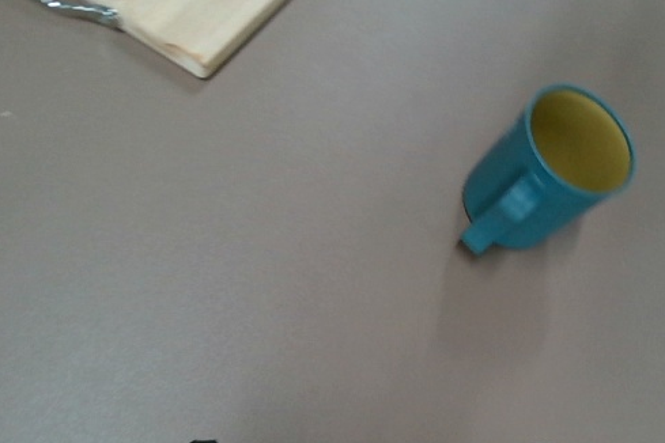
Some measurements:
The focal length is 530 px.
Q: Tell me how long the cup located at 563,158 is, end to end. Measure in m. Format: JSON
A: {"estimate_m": 0.116}
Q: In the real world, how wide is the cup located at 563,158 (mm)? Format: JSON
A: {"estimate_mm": 69}
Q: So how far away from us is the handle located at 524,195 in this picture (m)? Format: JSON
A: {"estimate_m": 0.310}
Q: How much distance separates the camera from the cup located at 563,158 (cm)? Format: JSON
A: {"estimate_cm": 37.1}
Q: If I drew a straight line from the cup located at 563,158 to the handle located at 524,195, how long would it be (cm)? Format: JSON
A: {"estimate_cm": 8.1}
